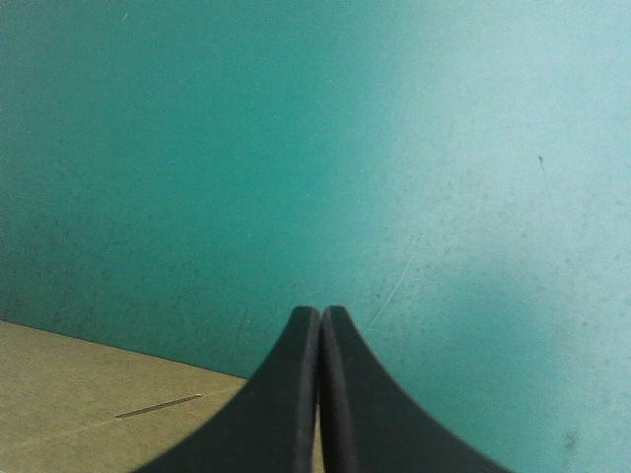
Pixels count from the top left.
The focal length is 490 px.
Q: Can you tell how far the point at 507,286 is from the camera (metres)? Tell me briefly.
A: About 0.264 metres.
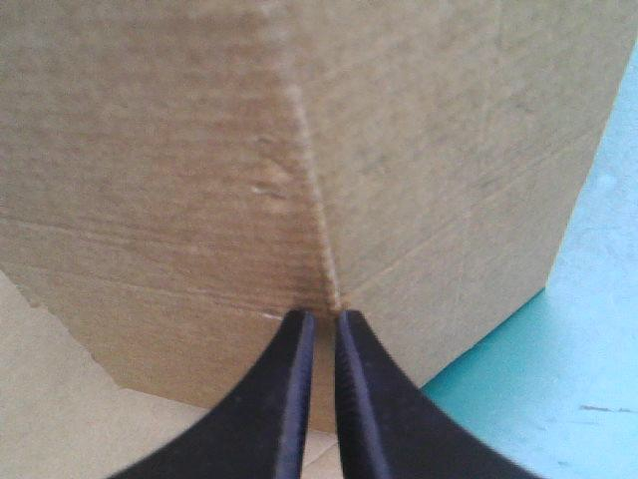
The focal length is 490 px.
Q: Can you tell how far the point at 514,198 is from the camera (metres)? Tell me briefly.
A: About 0.148 metres.
